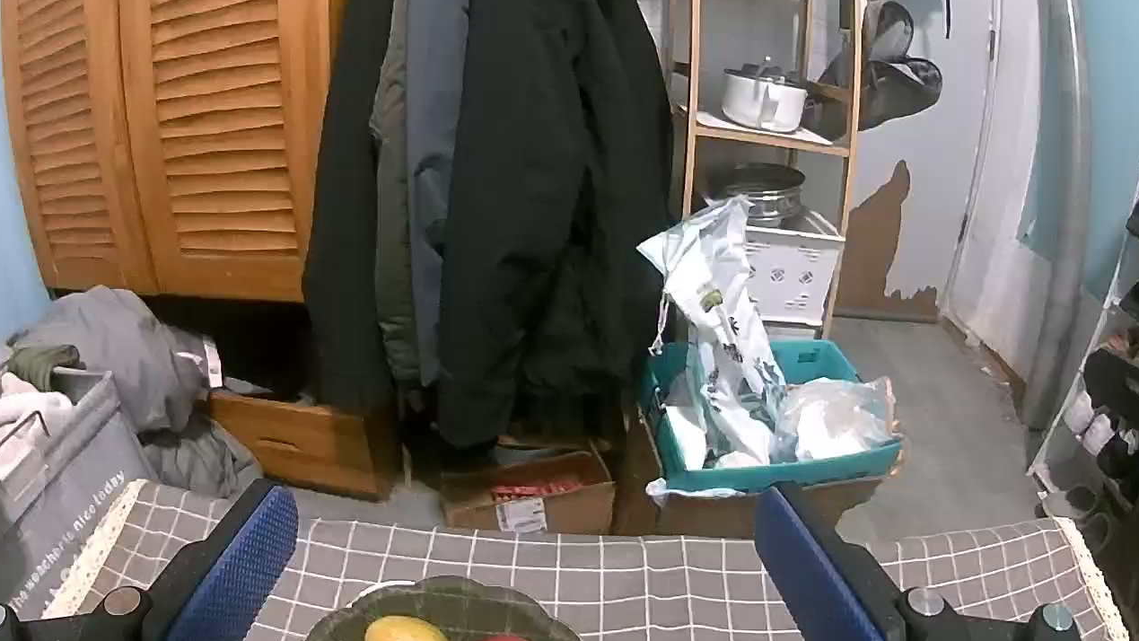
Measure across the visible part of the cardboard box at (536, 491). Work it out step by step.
Real size ≈ 28.3 cm
Endpoints: (442, 491), (614, 491)
Size in pixels = 614 - 442 = 172 px
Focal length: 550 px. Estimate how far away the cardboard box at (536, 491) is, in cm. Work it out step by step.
Depth = focal length * real size / size in pixels = 550 * 28.3 / 172 = 90.5 cm
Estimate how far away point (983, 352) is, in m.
1.439
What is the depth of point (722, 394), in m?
0.694
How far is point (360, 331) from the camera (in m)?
0.704
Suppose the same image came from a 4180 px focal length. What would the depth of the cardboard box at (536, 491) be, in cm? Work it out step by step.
Depth = focal length * real size / size in pixels = 4180 * 28.3 / 172 = 687.8 cm
